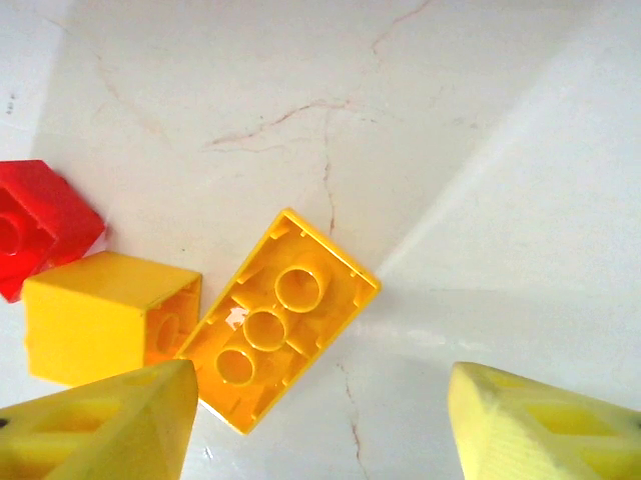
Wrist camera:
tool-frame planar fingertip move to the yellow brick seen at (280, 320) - left: 12 mm, up: 4 mm
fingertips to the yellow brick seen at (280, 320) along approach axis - 17 mm
